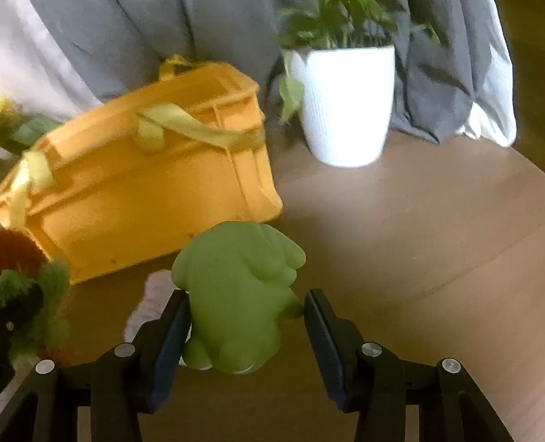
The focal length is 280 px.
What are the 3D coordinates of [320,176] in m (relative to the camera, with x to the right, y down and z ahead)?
(0.060, -0.055, 0.348)

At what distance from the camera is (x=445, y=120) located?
34.6cm

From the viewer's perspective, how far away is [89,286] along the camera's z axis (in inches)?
10.41

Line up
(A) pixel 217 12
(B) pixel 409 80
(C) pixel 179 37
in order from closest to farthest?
(A) pixel 217 12 → (C) pixel 179 37 → (B) pixel 409 80

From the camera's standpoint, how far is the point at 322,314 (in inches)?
3.73

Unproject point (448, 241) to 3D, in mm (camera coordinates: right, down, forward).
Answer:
(176, 20, 242)

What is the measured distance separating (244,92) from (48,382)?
21.4 cm

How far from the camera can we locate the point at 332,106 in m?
0.290

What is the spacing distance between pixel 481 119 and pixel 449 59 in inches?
5.22

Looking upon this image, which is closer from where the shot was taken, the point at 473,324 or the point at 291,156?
the point at 473,324

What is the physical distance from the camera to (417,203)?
28.7 centimetres

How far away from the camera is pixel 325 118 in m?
0.306

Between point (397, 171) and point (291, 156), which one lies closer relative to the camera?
point (397, 171)

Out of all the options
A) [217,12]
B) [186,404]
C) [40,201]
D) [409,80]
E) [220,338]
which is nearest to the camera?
[220,338]

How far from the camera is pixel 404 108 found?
40.9cm

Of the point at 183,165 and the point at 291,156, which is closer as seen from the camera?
the point at 183,165

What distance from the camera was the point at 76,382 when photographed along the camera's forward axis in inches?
2.20

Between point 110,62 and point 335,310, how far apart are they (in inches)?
16.75

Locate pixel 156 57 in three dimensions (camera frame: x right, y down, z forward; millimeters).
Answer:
(-165, -243, 342)

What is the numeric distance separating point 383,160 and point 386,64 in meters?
0.133

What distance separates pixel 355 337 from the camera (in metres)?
0.083

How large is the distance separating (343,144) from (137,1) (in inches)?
13.54

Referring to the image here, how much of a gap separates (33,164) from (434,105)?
497 mm
